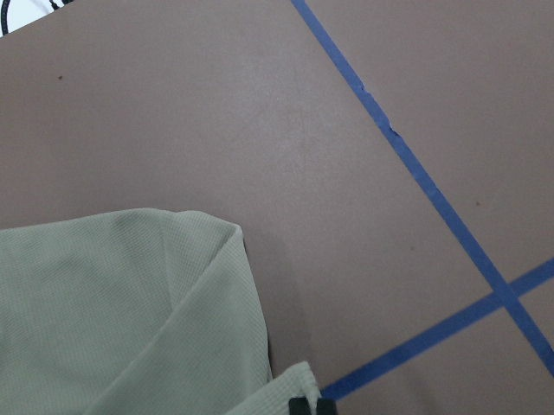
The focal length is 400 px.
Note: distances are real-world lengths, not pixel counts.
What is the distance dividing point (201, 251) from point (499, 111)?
0.783 feet

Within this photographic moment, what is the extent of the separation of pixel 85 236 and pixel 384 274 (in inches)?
8.52

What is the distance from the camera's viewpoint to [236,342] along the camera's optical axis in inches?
10.14

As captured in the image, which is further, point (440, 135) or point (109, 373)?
point (440, 135)

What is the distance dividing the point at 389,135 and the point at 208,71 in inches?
6.23

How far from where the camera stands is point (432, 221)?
27.2 centimetres

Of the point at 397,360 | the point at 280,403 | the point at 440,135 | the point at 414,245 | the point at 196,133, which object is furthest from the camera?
the point at 196,133

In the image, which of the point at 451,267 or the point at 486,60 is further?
the point at 486,60

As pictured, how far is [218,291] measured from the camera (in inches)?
10.52

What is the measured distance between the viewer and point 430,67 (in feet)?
1.03

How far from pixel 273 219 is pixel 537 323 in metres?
0.18

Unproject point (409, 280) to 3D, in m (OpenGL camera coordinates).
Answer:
(0.085, -0.049, -0.261)

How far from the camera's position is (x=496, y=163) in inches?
11.05

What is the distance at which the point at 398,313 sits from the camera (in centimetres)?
25.5

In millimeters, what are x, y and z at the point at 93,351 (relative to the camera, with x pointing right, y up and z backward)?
(-122, -97, -265)

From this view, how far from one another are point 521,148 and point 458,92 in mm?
61

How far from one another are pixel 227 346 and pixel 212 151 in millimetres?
143

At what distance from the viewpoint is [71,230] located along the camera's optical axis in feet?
0.98

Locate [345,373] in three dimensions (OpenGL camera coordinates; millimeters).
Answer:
(42, -103, -246)

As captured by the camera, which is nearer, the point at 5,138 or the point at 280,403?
the point at 280,403

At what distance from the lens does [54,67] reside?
14.01 inches

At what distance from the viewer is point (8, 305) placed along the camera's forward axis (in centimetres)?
28.4

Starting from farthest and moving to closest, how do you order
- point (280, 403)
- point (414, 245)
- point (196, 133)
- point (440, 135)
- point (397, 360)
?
point (196, 133) > point (440, 135) > point (414, 245) > point (397, 360) > point (280, 403)
